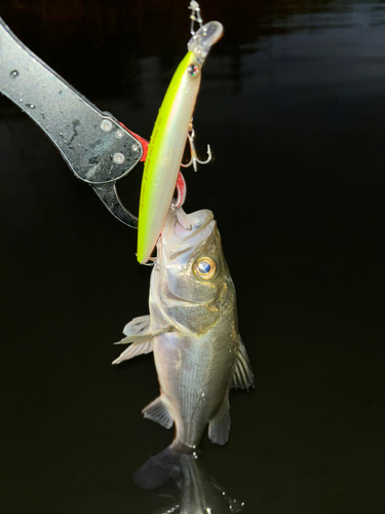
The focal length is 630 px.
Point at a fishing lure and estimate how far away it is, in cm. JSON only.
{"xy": [171, 138], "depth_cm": 33.8}
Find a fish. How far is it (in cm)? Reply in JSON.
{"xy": [191, 333], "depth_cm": 42.0}
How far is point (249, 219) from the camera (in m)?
0.532
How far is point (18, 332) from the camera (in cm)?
49.0
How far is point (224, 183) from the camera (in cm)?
52.7
